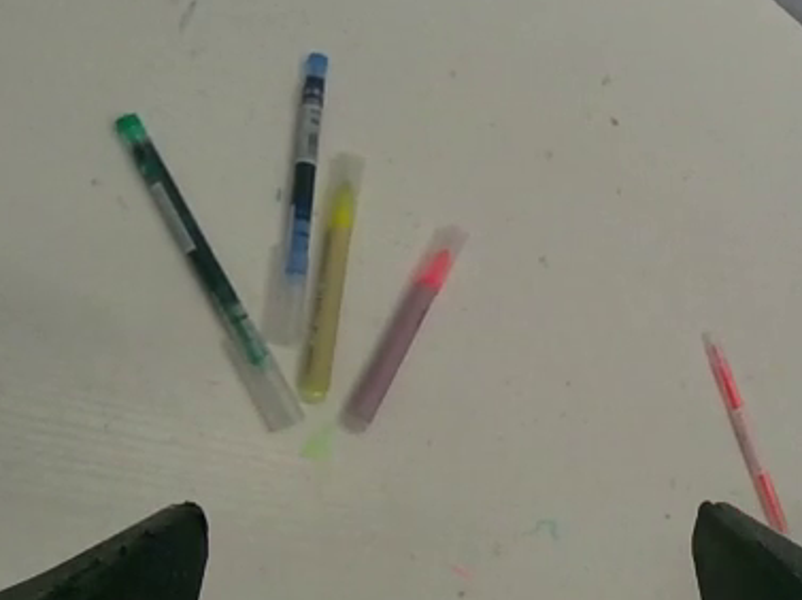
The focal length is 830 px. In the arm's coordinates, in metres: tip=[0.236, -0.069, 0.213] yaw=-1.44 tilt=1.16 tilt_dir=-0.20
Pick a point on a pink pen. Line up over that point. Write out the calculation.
Pink pen: at (396, 339)
Where the gripper would land: (137, 524)
Error right in the image ~ 0.108 m
Error up in the image ~ 0.089 m
Image right, in the arm's axes = (cos(yaw), sin(yaw)) = (cos(-1.44), sin(-1.44)) = (0.130, -0.991)
Image up, in the arm's axes = (-sin(yaw), cos(yaw)) = (0.991, 0.130)
Move = error right * image right + error up * image up = 0.108 * (0.130, -0.991) + 0.089 * (0.991, 0.130) = (0.102, -0.095) m
New position = tip + move = (0.236, -0.069) + (0.102, -0.095) = (0.338, -0.164) m
Distance to move = sqrt(0.102**2 + (-0.095)**2) = 0.139 m
Lined up before moving (within 0.02 m)? 0.139 >= 0.02, so no
